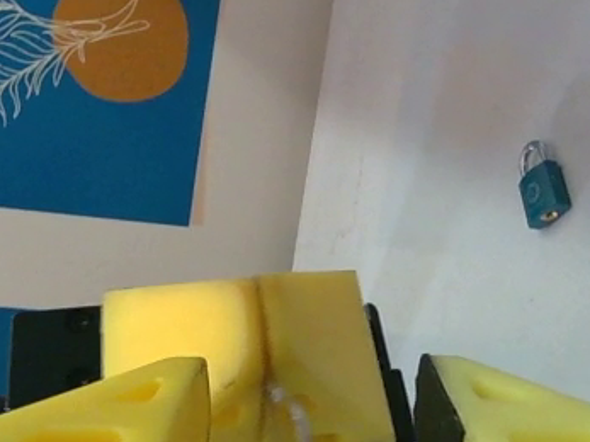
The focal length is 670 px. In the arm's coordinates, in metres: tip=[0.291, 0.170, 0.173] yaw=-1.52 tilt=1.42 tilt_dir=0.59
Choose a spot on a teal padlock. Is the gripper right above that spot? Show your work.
Teal padlock: pixel (544, 189)
Spot straight below the gripper: right of the image
Gap right in the image ≈ -0.142 m
Gap up in the image ≈ 0.126 m
Image right, in the arm's axes = (cos(yaw), sin(yaw)) = (cos(-1.52), sin(-1.52)) = (0.051, -0.999)
Image up, in the arm's axes = (-sin(yaw), cos(yaw)) = (0.999, 0.051)
Move = gap right × image right + gap up × image up = -0.142 × (0.051, -0.999) + 0.126 × (0.999, 0.051) = (0.119, 0.148) m
Goal = tip + move = (0.291, 0.170) + (0.119, 0.148) = (0.410, 0.318) m
Distance to move = √(0.119² + 0.148²) = 0.190 m
Lined up (within 0.02 m)? 0.190 ≥ 0.02, so no
